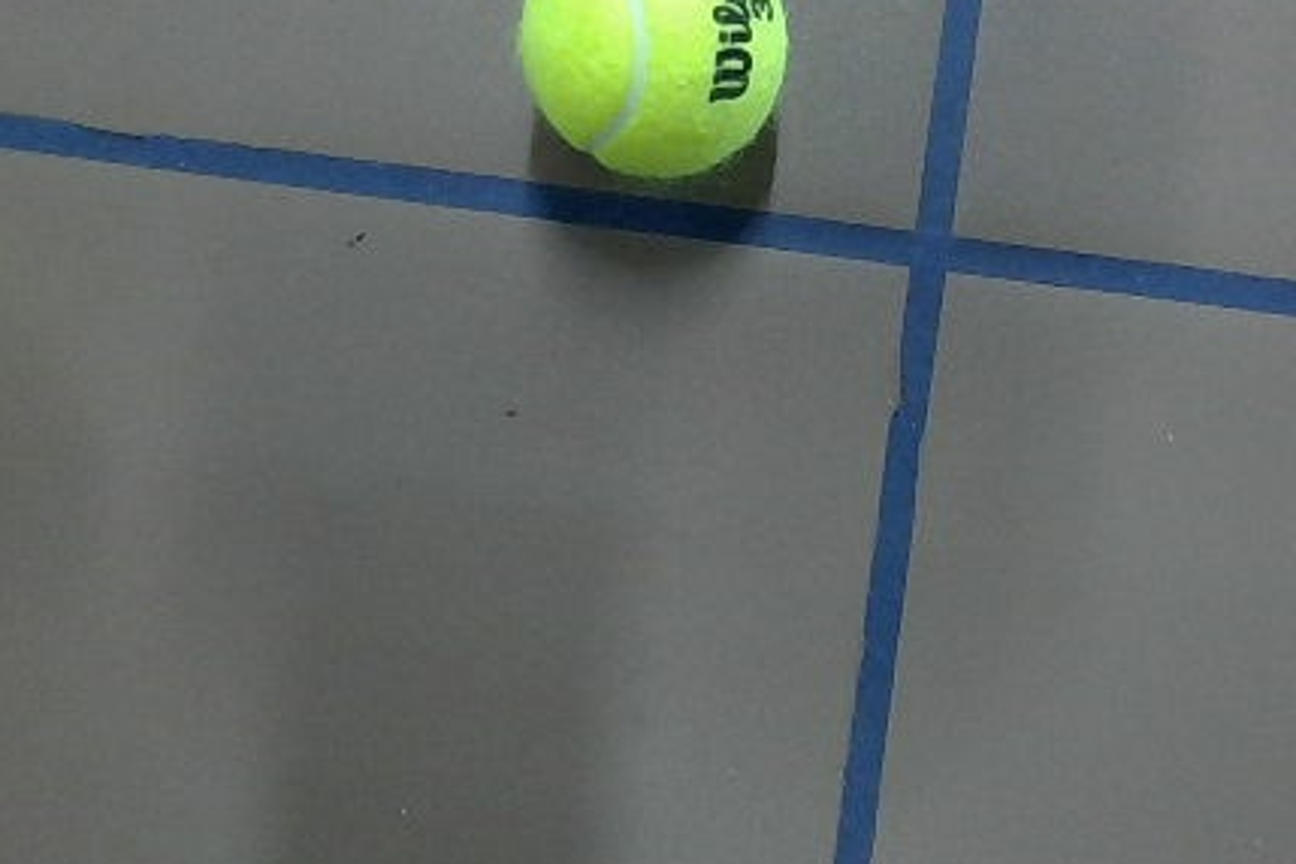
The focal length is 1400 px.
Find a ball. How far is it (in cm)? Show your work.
Position in the image: (654, 43)
Opposite edges: (518, 39), (786, 39)
Apparent span = 786 - 518 = 268 px
Real span: about 6.6 cm
Distance from the camera = focal length * real span / apparent span = 1400 * 6.6 / 268 = 34.5 cm
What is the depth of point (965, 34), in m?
0.392
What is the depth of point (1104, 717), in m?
0.382
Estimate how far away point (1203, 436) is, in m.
0.386
